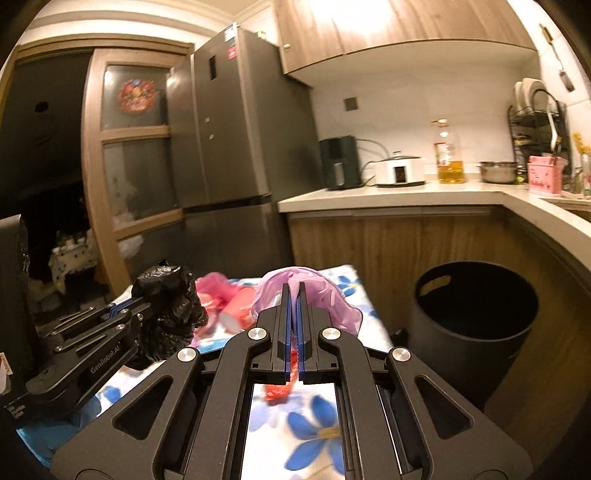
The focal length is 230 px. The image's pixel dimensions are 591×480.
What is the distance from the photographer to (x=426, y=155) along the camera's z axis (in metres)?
1.087

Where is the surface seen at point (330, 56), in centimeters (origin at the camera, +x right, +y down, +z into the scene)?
(19.5, -91.5, 87.6)

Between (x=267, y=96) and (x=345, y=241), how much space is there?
795 mm

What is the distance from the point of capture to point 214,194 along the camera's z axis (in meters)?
1.099

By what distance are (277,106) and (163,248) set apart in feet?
3.658

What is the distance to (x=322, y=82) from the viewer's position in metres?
1.224

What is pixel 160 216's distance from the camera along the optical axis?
1.249 metres

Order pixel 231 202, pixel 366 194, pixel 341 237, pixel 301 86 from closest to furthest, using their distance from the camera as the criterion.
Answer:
pixel 366 194 < pixel 341 237 < pixel 231 202 < pixel 301 86

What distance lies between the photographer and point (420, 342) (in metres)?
0.241

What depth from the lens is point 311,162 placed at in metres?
1.326

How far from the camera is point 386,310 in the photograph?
0.924 meters

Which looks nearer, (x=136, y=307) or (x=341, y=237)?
(x=136, y=307)

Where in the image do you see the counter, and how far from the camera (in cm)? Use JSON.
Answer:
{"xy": [406, 194], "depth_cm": 74.1}

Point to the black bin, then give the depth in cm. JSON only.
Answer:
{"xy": [477, 314], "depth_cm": 31.0}

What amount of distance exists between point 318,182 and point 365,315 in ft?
3.640

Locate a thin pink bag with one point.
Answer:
[310, 291]

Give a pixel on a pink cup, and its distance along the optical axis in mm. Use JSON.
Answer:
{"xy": [240, 308], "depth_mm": 361}

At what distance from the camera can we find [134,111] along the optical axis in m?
1.023

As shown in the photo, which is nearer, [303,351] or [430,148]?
[303,351]

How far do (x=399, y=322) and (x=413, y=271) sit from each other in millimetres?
273

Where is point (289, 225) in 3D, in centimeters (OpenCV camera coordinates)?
(-1.6, -4.5, 107.6)
